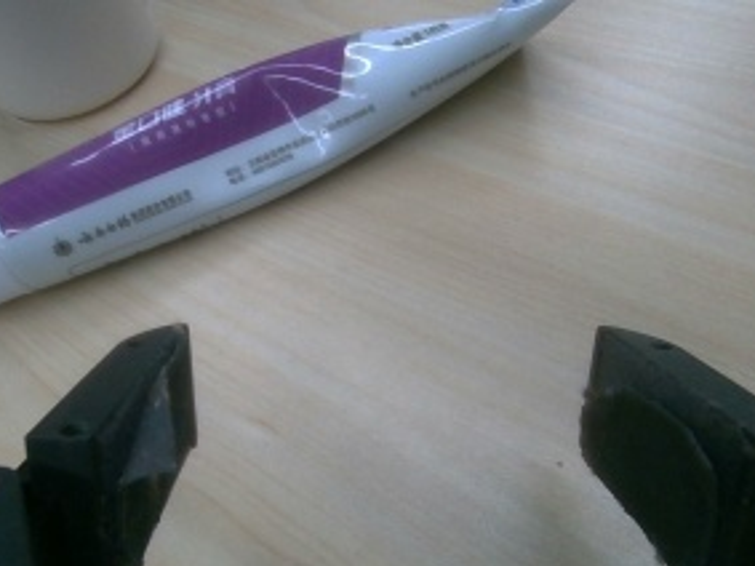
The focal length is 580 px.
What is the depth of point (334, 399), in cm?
14.1
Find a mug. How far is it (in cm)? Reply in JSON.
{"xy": [44, 46], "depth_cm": 18.7}
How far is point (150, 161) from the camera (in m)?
0.155
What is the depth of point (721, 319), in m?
0.137
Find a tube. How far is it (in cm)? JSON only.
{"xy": [212, 126], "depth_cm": 15.8}
